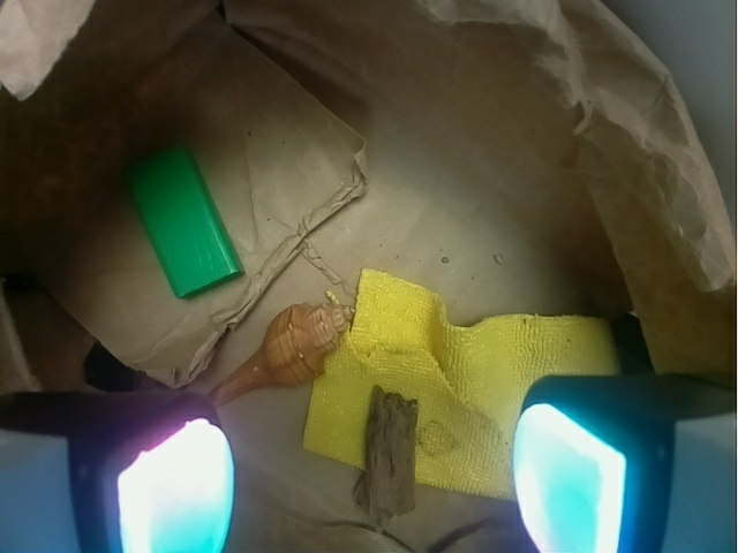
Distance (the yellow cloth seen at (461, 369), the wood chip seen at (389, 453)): 49 mm
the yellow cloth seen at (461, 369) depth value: 161 mm
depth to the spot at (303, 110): 173 mm
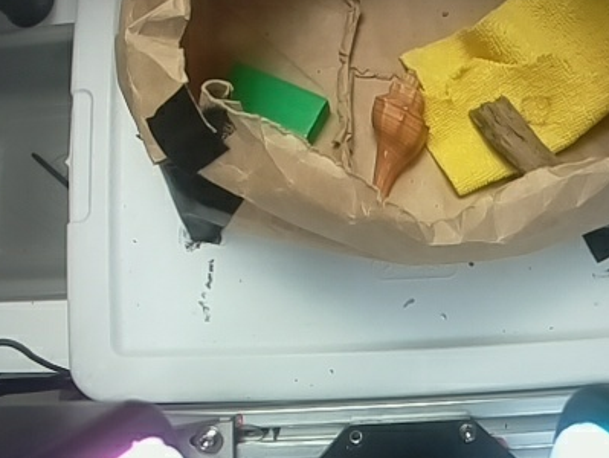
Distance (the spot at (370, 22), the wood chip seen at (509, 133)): 113 mm
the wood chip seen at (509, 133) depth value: 266 mm
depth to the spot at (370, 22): 312 mm
